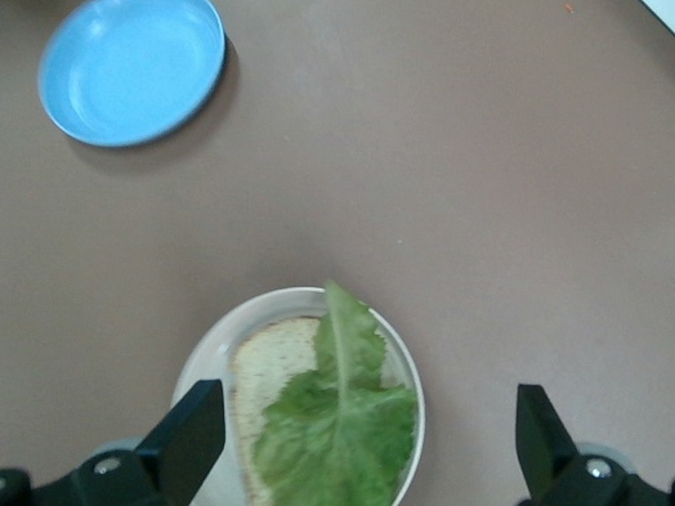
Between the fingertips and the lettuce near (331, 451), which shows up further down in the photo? The lettuce near (331, 451) is further down in the photo.
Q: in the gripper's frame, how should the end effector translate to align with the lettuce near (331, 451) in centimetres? Centering the claw on the lettuce near (331, 451) means moving it 4.4 cm to the left and 14.0 cm down.
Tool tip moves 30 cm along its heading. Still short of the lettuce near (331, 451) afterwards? No.
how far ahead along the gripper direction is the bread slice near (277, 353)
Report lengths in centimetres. The remaining forward travel before the fingers are even with the bread slice near (277, 353) is 24.3 cm.
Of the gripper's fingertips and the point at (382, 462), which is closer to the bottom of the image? The point at (382, 462) is nearer the bottom of the image than the gripper's fingertips.
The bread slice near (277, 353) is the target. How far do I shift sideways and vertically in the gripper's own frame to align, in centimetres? In the tool frame, pointing the fingers straight at the bread slice near (277, 353) calls for a shift of 9.5 cm to the left and 8.4 cm down.
